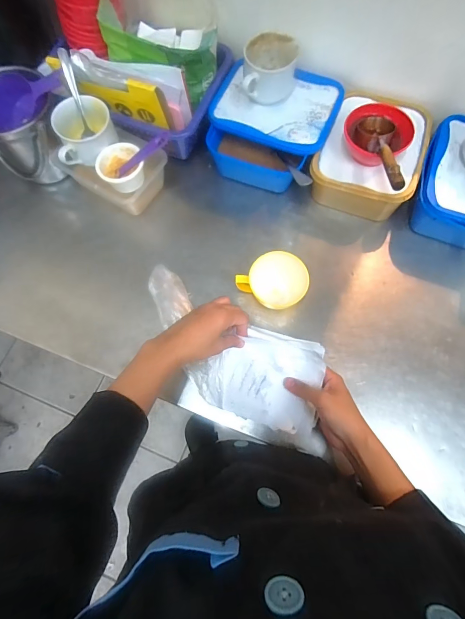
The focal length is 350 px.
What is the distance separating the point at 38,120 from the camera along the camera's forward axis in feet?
1.70

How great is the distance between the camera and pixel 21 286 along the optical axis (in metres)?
0.58

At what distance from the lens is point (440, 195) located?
0.53 meters

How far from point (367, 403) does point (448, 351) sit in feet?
0.50

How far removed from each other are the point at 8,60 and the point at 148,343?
0.53 meters

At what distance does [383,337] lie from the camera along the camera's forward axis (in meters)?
0.54

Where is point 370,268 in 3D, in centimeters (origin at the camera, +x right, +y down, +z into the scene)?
(22.7, -6.7, 57.1)

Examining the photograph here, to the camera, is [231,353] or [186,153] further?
[186,153]

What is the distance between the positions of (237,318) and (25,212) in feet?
1.53

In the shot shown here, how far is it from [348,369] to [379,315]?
10.0cm

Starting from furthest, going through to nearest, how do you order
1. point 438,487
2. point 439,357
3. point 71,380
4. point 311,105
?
1. point 71,380
2. point 311,105
3. point 439,357
4. point 438,487

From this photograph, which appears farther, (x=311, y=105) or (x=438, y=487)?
(x=311, y=105)

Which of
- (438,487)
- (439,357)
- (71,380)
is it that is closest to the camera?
(438,487)

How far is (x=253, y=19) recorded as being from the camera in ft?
1.88

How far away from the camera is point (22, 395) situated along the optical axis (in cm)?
130.9

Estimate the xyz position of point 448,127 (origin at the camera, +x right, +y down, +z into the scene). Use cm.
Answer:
(34.9, -29.5, 56.3)

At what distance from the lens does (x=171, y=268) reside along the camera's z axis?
0.57 m

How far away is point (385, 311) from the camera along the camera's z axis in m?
0.55

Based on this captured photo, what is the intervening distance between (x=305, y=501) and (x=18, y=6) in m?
0.80

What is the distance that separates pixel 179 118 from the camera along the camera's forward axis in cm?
56.1

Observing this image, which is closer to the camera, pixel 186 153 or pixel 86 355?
pixel 86 355

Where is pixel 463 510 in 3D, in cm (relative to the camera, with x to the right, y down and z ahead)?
(30.7, 26.7, 46.2)

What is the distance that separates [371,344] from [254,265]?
0.22m
